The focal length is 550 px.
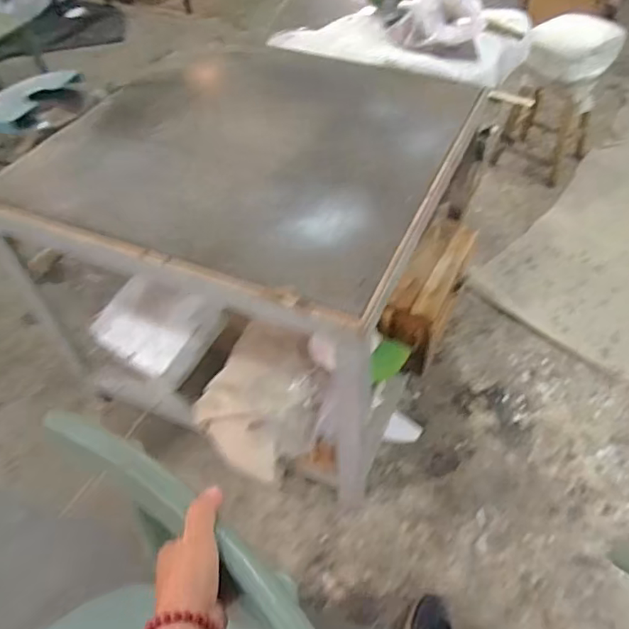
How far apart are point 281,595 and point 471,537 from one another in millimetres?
959

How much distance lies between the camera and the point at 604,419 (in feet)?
4.869

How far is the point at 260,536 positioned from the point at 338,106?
39.17 inches

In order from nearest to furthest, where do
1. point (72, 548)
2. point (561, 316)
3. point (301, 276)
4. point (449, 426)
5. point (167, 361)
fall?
point (301, 276)
point (72, 548)
point (167, 361)
point (449, 426)
point (561, 316)

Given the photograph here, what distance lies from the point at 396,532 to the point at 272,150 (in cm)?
92.7

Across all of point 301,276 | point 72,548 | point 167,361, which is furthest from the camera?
point 167,361

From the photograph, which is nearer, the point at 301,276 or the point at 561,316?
the point at 301,276

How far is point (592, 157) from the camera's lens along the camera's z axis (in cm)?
237.0

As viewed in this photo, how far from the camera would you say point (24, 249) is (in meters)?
1.232

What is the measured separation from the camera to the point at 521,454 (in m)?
1.436

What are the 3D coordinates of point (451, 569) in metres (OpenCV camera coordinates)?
(0.314, 0.583, 1.244)

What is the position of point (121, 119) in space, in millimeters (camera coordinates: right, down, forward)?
(-442, -447, 1279)

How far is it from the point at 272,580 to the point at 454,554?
0.923 metres

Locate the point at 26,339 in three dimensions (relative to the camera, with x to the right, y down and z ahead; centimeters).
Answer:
(-85.6, 7.5, 166.4)

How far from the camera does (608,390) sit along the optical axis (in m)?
1.556

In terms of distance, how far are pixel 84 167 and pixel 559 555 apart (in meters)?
1.364

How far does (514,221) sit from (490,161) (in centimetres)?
45.0

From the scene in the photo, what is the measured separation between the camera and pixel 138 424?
1482mm

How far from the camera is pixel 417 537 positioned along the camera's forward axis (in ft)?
4.293

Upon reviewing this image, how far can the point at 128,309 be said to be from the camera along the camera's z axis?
4.563ft

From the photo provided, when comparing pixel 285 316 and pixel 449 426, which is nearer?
pixel 285 316

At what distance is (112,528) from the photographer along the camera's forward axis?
4.036 ft

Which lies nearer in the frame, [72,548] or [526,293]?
[72,548]
